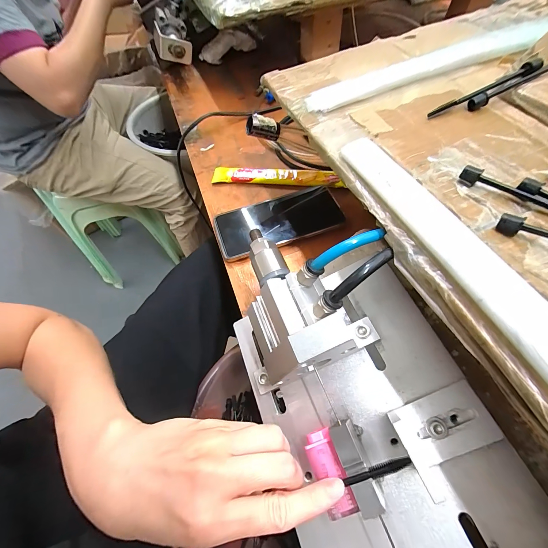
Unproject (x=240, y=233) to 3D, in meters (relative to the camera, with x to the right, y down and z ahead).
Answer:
(-0.042, -0.052, 0.336)

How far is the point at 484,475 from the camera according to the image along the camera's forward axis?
0.556 ft

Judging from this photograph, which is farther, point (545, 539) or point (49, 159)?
point (49, 159)

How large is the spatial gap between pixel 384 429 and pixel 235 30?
2.390 ft

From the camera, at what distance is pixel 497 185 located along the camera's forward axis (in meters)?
0.179

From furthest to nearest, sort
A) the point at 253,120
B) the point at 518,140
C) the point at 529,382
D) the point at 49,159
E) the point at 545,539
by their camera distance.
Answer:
the point at 49,159, the point at 253,120, the point at 518,140, the point at 545,539, the point at 529,382

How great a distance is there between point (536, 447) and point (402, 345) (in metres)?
0.104

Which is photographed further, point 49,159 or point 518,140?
point 49,159

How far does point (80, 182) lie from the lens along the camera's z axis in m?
0.710

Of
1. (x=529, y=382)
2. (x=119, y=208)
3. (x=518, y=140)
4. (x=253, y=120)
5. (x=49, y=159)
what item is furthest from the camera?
(x=119, y=208)

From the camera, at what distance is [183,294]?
425mm

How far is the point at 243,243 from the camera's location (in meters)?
0.328

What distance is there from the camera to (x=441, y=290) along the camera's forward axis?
0.482ft

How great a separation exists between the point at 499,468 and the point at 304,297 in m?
0.162

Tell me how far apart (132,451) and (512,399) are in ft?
0.692

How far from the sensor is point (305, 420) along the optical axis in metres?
0.215

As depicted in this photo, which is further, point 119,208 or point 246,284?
point 119,208

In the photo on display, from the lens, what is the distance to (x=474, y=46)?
0.868 feet

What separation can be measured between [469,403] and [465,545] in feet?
0.264

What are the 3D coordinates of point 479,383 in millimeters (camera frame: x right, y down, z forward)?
(154, 82, 200)

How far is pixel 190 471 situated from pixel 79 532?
194mm

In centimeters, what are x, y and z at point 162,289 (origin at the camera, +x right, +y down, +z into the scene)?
(-17.7, 2.5, 42.2)

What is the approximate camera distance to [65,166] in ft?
2.241
